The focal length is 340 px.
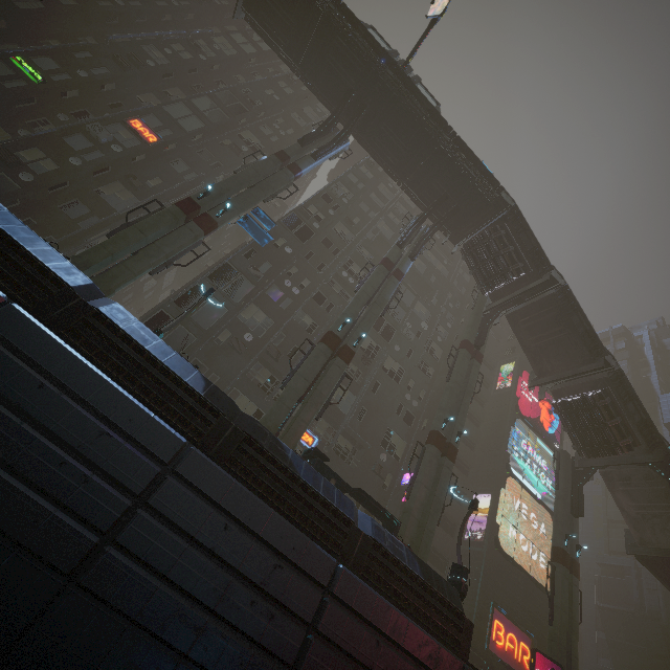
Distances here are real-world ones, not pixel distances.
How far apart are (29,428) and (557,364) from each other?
101ft

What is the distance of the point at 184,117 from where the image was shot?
90.6 ft

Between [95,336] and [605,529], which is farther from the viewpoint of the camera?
[605,529]

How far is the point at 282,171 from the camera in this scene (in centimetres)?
2289

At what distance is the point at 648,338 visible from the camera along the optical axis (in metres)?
67.9

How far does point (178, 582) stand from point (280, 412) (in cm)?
825

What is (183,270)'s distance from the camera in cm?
3947

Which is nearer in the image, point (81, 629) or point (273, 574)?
point (81, 629)

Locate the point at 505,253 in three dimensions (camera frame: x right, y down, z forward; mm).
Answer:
(12846, -6127, 25297)

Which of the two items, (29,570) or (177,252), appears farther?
(177,252)

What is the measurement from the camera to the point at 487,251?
85.4ft

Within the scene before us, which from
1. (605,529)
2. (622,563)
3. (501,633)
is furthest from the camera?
(605,529)

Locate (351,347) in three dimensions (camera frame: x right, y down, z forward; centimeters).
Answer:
(97, 72, 2005)

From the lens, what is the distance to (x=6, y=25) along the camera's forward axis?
76.4 feet

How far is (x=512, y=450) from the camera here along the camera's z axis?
33625mm

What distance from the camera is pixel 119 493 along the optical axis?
8438 mm

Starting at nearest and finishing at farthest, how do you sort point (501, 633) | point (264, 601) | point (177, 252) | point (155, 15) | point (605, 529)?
point (264, 601)
point (177, 252)
point (501, 633)
point (155, 15)
point (605, 529)

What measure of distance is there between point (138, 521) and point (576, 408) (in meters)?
28.0

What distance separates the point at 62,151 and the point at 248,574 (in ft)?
86.0

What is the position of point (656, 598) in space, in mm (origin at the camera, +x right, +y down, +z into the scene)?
(36936, 30209, 38438)

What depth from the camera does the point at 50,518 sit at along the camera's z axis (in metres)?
7.57

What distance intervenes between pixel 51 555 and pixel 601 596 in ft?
198

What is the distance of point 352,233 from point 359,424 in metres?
19.9
